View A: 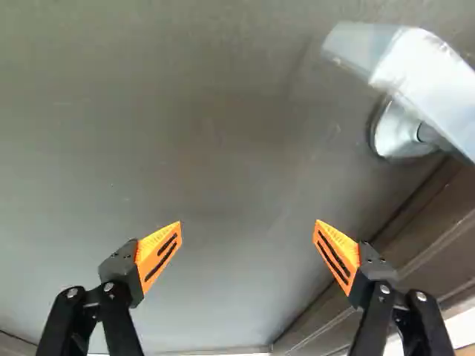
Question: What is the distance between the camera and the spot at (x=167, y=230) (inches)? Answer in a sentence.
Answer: The estimated depth of the spot at (x=167, y=230) from the camera is 6.3 in.

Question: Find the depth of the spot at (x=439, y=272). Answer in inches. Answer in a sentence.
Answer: The range from the camera to the spot at (x=439, y=272) is 6.9 in.

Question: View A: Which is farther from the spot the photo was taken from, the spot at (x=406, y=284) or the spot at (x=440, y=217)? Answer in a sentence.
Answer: Of the pair the spot at (x=406, y=284) and the spot at (x=440, y=217), the one farther out is the spot at (x=406, y=284).

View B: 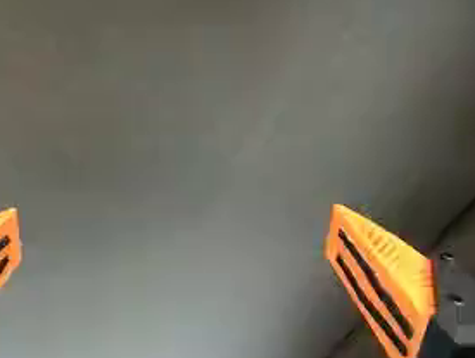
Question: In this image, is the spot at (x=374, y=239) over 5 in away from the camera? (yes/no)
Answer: Yes.

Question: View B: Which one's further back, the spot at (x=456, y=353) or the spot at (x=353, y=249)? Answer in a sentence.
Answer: Between the spot at (x=456, y=353) and the spot at (x=353, y=249), the one lying at greater depth is the spot at (x=353, y=249).

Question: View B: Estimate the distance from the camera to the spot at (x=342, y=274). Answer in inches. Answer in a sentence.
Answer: From where the picture was taken, the spot at (x=342, y=274) is about 7.5 in away.

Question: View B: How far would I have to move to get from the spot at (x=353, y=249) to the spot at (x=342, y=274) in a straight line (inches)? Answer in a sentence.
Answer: Going straight from the spot at (x=353, y=249) to the spot at (x=342, y=274) covers 0.7 in.

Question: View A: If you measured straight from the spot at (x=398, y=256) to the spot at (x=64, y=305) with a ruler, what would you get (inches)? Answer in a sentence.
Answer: As the crow flies, the spot at (x=398, y=256) to the spot at (x=64, y=305) is 12.5 in.

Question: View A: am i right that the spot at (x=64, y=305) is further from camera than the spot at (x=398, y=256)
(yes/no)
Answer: No.

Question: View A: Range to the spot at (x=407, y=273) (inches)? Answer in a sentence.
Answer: Relative to the camera, the spot at (x=407, y=273) sits at a depth of 8.2 in.

